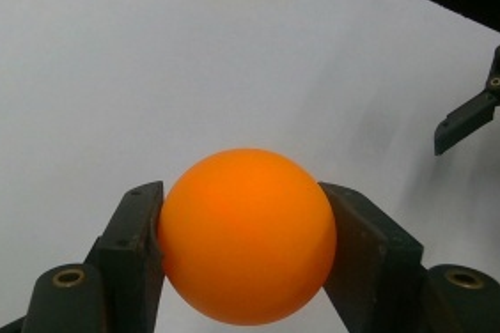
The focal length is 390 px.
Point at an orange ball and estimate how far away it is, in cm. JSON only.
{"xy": [245, 218], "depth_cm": 8.0}
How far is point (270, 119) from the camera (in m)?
0.286
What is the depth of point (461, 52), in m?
0.349
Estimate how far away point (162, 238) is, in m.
0.089
